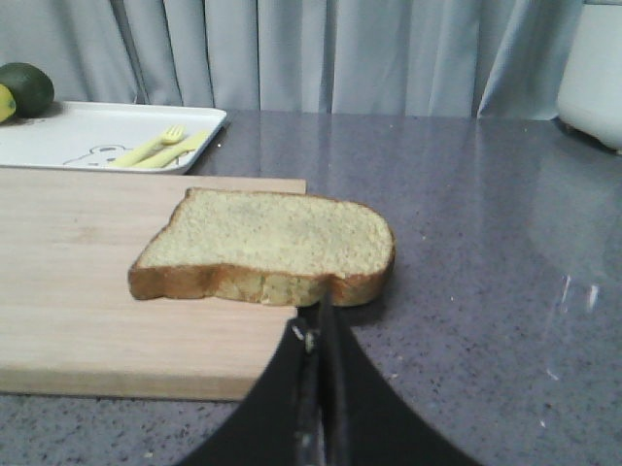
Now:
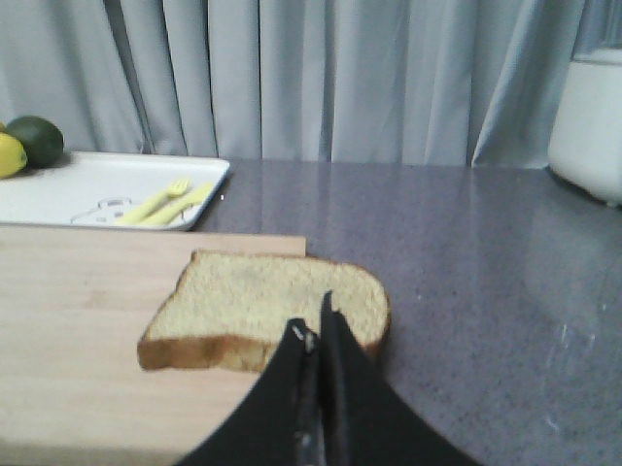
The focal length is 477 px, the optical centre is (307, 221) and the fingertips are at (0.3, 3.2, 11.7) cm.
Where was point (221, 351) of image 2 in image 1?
[216, 281]
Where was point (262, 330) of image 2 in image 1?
[260, 260]
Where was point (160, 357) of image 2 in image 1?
[153, 286]
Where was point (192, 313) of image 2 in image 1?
[187, 244]
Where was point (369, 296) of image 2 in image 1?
[372, 231]
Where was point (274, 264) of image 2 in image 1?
[273, 201]
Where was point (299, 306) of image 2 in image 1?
[299, 239]
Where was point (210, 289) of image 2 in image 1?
[205, 223]
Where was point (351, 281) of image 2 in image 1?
[353, 216]
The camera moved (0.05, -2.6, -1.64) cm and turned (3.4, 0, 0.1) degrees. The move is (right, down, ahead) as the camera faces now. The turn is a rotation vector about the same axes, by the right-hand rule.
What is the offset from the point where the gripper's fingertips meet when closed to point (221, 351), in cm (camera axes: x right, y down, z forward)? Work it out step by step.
In image 1: (216, 281)
Lens distortion: small
With the camera's turn undone = (216, 281) rotated by (-3.4, 0, -0.1) degrees = (215, 310)
Shift in y = 310 - 351 = -41 px
Pixels from centre = 310 - 221 = 89 px
Depth = (focal length · move down - pixels from centre · move ahead) / shift = (477 · (-2.6) - 89 · (-1.64)) / (-41) = (-1240.2 - (-145.96)) / (-41) = -1094.24 / (-41) = 26.7 cm
Right of the camera = (x - centre x) · depth / focal length = (221 - 307) · 26.7 / 477 = -4.8 cm
Down from the camera = (y - centre y) · depth / focal length = (351 - 221) · 26.7 / 477 = 7.3 cm
Offset = (right, down, depth) - fingertips = (-4.8, 7.3, 26.7) - (0.3, 3.2, 11.7) = (-5.1, 4.1, 15.0) cm
Would closing now pinch that exact spot? no
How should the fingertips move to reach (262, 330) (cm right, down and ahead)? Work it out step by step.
In image 1: (260, 260)
Lens distortion: small
With the camera's turn undone = (260, 260) rotated by (-3.4, 0, -0.1) degrees = (260, 289)
Shift in y = 289 - 330 = -41 px
Pixels from centre = 289 - 221 = 68 px
Depth = (focal length · move down - pixels from centre · move ahead) / shift = (477 · (-2.6) - 68 · (-1.64)) / (-41) = (-1240.2 - (-111.52)) / (-41) = -1128.68 / (-41) = 27.5 cm
Right of the camera = (x - centre x) · depth / focal length = (262 - 307) · 27.5 / 477 = -2.6 cm
Down from the camera = (y - centre y) · depth / focal length = (330 - 221) · 27.5 / 477 = 6.3 cm
Offset = (right, down, depth) - fingertips = (-2.6, 6.3, 27.5) - (0.3, 3.2, 11.7) = (-2.9, 3.1, 15.8) cm
Would closing now pinch that exact spot? no
